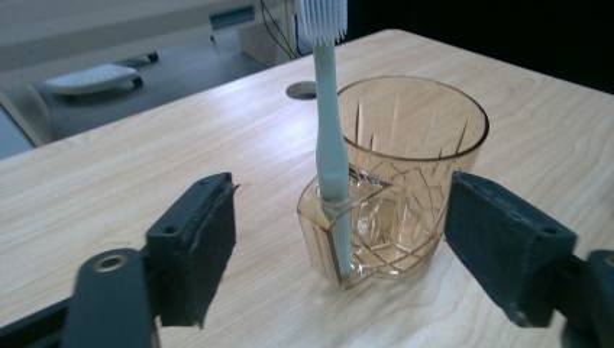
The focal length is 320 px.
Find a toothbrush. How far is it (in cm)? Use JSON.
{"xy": [330, 170], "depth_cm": 11.9}
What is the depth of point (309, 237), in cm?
15.1
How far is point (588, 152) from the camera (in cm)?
27.5
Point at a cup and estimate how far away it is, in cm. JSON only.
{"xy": [414, 123], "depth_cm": 19.8}
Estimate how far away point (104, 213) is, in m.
0.251
